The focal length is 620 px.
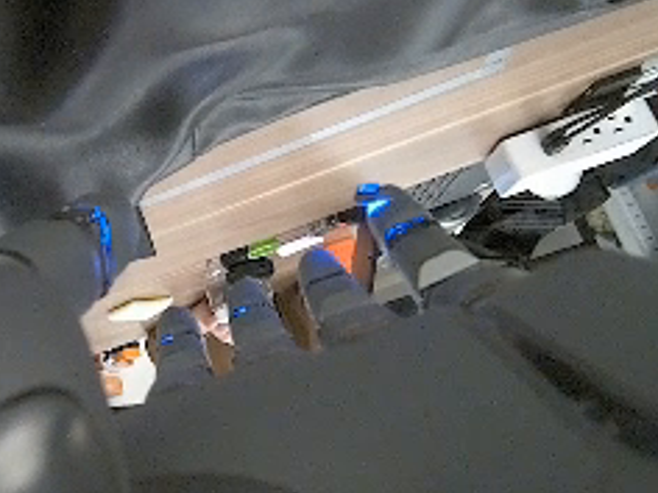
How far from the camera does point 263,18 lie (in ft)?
0.60

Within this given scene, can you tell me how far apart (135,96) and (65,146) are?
0.03 meters

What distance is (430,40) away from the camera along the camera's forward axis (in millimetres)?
263

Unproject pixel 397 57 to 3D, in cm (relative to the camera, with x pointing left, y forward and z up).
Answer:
(-2.5, 27.5, 7.3)

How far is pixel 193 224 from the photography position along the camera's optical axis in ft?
2.02

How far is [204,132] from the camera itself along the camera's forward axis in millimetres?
297

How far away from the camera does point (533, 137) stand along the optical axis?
0.74 meters

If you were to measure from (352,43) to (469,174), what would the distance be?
0.71m

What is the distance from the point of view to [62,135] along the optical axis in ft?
0.68

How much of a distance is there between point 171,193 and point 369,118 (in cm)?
17.0

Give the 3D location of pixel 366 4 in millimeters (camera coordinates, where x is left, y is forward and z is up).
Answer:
(-11, 214, 74)

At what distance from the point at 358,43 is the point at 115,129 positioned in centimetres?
10.0

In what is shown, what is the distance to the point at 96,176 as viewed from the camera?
9.32 inches

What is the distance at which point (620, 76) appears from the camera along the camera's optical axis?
67.7cm

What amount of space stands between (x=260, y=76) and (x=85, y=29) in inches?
4.61

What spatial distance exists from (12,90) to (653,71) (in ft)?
2.14

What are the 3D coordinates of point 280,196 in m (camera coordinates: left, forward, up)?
(0.052, 0.632, 0.047)

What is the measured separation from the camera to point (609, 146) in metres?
0.75
